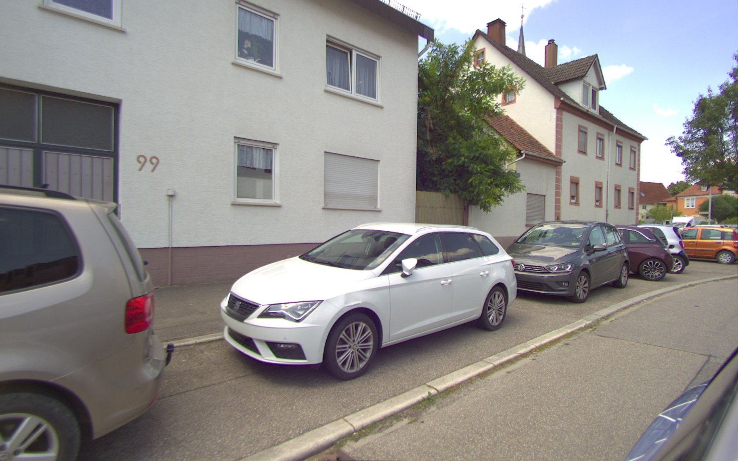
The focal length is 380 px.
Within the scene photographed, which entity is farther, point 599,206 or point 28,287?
point 599,206

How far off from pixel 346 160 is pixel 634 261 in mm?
8513

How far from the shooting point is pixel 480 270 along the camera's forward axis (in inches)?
201

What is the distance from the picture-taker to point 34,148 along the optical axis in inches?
249

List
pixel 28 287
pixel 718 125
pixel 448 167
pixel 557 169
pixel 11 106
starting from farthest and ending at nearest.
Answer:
pixel 718 125 → pixel 557 169 → pixel 448 167 → pixel 11 106 → pixel 28 287

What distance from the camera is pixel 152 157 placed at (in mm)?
7165

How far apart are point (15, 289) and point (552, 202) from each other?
63.4ft

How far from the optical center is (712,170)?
19053 millimetres

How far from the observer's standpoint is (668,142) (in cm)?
2128

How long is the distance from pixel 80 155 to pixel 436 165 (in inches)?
416

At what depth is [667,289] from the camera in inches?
348

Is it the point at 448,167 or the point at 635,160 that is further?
the point at 635,160

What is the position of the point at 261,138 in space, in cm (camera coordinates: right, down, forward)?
(-233, -192, 864)

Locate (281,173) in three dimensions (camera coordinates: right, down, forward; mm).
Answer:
(-1949, -1190, 9001)

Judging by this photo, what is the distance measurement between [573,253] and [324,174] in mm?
5911

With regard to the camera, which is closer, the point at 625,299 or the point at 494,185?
the point at 625,299

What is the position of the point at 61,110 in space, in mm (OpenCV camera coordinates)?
(-5229, -1924, 6597)

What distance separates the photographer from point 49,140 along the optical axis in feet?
21.3

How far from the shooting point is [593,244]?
7.81 m

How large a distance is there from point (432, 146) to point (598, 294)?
292 inches

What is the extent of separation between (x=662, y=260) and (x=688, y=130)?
1557cm

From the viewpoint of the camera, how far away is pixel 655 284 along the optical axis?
9.41 meters

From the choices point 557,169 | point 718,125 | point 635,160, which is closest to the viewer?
point 557,169
